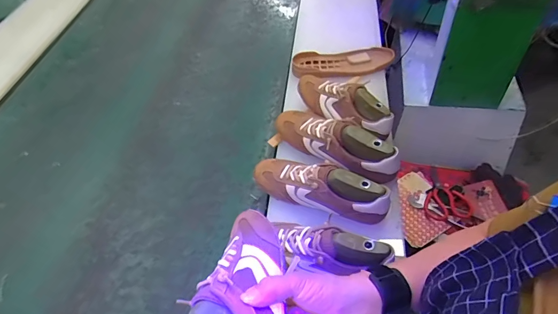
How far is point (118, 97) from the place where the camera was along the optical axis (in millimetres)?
1008

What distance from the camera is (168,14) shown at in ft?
4.420

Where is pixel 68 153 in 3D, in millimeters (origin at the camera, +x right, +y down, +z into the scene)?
(-552, -9, 939)

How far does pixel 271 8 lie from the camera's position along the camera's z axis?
1325 mm

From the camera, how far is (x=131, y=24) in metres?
1.372

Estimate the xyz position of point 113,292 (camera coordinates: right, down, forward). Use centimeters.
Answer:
(-31.0, 25.4, 67.0)

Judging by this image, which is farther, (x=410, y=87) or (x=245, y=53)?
(x=245, y=53)

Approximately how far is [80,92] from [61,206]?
0.403 m

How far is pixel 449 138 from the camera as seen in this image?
1011mm

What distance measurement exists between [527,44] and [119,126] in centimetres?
101.1

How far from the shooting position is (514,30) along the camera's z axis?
2.532ft

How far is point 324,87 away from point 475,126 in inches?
18.50

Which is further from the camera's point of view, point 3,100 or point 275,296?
point 3,100

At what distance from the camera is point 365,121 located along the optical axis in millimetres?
731

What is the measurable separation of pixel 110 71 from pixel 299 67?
612 mm

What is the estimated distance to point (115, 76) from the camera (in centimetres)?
107.7

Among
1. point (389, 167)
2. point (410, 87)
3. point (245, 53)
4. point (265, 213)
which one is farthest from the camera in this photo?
point (245, 53)

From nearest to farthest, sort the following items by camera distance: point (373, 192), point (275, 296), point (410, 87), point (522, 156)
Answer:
point (275, 296)
point (373, 192)
point (410, 87)
point (522, 156)

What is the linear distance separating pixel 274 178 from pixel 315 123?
155mm

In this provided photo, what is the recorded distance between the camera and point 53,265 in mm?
728

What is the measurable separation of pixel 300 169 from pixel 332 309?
337 mm

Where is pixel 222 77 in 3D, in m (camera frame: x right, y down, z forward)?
(-0.169, -0.237, 1.072)

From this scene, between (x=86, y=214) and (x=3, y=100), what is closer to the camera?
(x=86, y=214)
